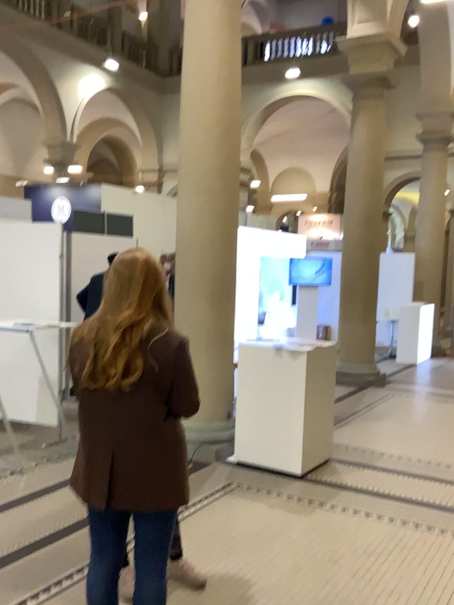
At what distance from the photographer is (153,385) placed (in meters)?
2.27

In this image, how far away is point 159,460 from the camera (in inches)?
91.2

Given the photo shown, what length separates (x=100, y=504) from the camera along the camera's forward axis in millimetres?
2321

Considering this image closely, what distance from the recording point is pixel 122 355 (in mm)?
2247

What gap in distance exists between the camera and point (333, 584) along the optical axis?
3.34 metres

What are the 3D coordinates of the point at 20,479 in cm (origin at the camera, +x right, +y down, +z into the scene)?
(-156, 133, 494)

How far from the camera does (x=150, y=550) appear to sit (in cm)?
237

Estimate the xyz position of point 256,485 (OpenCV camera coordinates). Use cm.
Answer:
(21, 134, 482)

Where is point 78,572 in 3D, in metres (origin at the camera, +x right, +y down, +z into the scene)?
(-0.77, 1.40, 3.40)

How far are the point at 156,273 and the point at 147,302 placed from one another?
0.37 feet

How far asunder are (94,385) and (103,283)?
369 millimetres

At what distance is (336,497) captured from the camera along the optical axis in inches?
181

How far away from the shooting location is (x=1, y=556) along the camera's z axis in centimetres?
352

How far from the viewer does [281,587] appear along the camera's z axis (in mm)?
3297
